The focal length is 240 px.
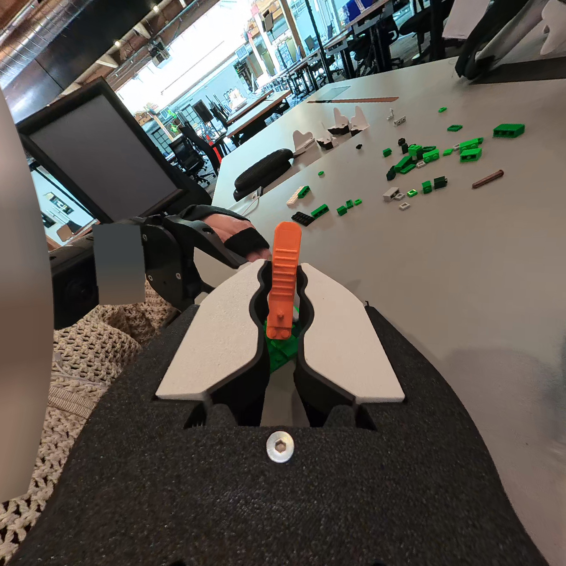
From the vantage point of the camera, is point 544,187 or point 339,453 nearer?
point 339,453

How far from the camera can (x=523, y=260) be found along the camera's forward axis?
0.159 m

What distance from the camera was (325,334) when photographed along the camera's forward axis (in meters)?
0.081

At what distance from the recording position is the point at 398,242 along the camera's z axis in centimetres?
22.6

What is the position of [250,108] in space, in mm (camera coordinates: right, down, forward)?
(-444, -2401, 3265)

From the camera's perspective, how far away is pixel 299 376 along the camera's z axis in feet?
0.244

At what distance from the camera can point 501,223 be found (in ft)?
0.607

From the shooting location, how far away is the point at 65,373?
209 mm

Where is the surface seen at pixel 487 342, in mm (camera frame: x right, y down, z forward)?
(119, 35, 139)

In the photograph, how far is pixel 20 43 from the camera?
123.82 inches

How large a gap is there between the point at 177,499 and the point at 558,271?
0.712 feet

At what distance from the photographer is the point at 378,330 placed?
0.273 ft

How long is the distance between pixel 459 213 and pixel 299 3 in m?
7.008

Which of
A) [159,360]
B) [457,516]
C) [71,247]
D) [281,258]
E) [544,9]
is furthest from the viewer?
[544,9]

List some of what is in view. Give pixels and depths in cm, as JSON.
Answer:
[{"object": "orange brick separator", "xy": [283, 285], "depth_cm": 14.5}, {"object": "plate", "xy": [281, 349], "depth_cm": 14.9}, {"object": "grey table", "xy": [428, 260], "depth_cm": 19.6}, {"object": "dark monitor", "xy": [101, 156], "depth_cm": 61.1}, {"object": "brown rod", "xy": [487, 179], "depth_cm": 21.8}]

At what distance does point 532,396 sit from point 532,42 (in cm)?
54.3

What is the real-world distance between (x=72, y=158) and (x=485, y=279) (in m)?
0.843

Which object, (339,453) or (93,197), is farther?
(93,197)
